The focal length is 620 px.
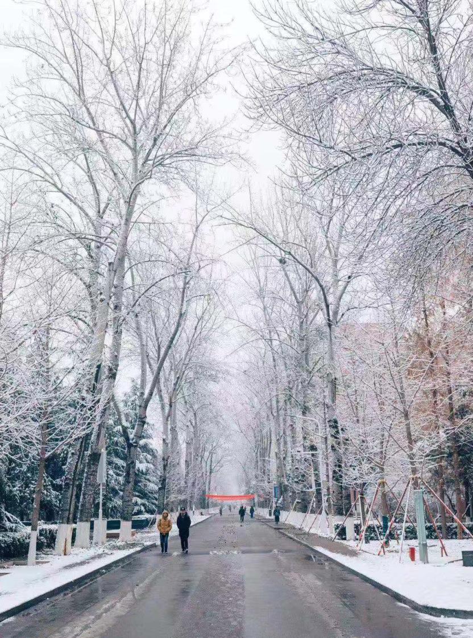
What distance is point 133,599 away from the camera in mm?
10953

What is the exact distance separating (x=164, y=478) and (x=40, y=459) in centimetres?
1855

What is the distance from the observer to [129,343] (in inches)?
1289

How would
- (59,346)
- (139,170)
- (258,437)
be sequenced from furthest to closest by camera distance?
(258,437)
(139,170)
(59,346)

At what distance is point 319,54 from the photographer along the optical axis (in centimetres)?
1002

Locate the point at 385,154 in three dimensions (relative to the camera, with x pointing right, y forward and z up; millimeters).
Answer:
(2381, 9914, 2631)

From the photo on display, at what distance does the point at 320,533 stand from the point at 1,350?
74.3ft

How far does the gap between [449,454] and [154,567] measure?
2080cm

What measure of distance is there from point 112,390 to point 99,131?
9.18 metres

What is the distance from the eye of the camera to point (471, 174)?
1016cm

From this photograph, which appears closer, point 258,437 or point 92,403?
point 92,403

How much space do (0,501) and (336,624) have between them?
14.5 metres

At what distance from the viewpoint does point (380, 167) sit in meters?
9.91

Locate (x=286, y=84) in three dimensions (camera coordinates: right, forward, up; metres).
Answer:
(0.84, 10.32, 3.91)

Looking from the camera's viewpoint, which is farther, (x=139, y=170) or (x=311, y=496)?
(x=311, y=496)

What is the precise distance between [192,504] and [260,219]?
160 ft

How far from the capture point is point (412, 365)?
30625 millimetres

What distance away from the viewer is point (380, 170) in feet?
32.8

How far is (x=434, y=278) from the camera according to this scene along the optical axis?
1153 centimetres

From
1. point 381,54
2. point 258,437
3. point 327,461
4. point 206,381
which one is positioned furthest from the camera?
point 258,437

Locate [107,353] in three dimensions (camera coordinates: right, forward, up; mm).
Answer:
(-4748, 22828, -1279)

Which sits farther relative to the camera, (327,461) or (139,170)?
(327,461)

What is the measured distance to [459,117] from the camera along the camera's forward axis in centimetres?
972
